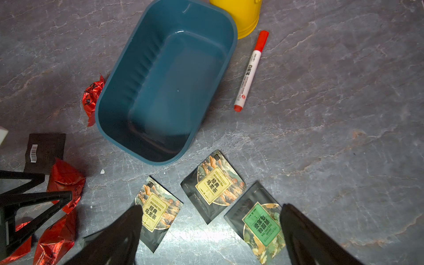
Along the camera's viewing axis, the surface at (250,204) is 9.7 inches out.
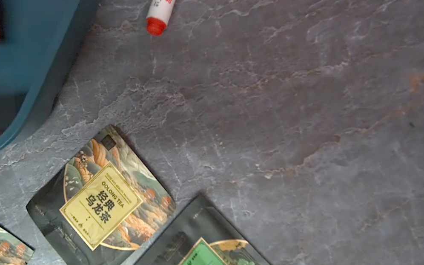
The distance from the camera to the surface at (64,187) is 7.7 inches.
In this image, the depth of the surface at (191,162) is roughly 8.7 inches.
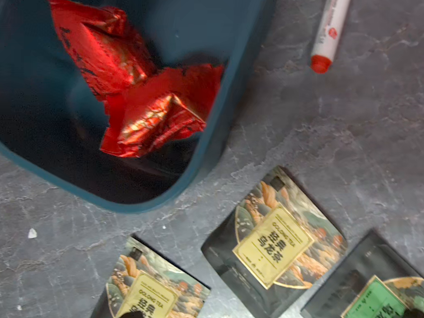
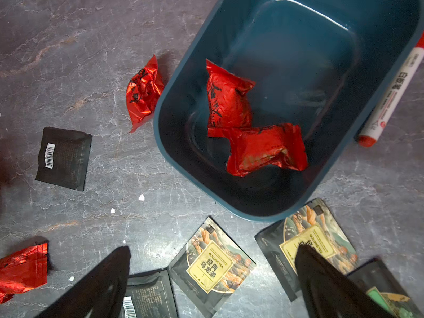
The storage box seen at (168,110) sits 7.5 inches from the camera.
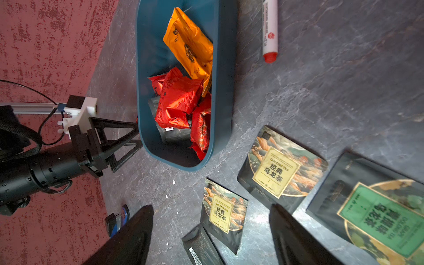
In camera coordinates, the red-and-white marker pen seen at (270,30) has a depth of 6.5 inches.
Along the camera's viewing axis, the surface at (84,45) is 19.6 inches out.
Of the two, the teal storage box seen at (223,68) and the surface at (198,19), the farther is the surface at (198,19).
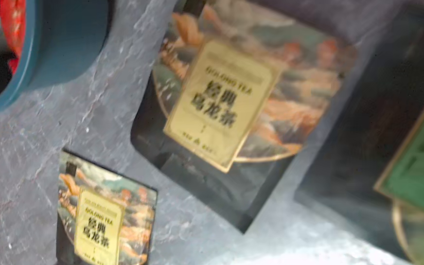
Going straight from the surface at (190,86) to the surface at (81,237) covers 5.2 inches.
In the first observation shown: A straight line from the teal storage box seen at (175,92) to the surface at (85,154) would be 8.5 inches long.
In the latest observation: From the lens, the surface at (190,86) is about 6.4 inches away.
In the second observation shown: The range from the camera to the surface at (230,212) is 8.9 inches.
